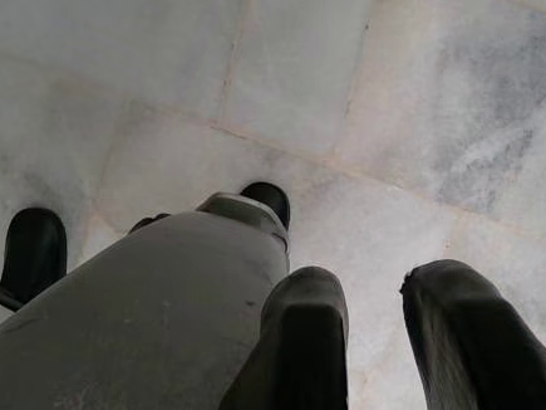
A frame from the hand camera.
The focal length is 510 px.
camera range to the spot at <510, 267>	24.3 in
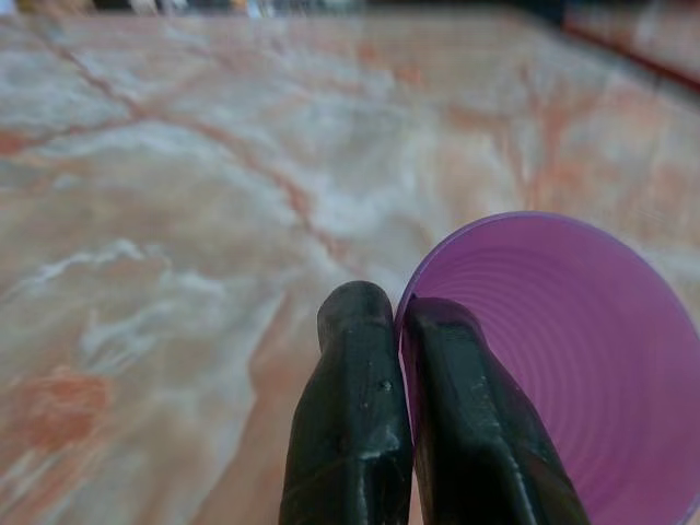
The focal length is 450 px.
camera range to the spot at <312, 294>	10.5 in
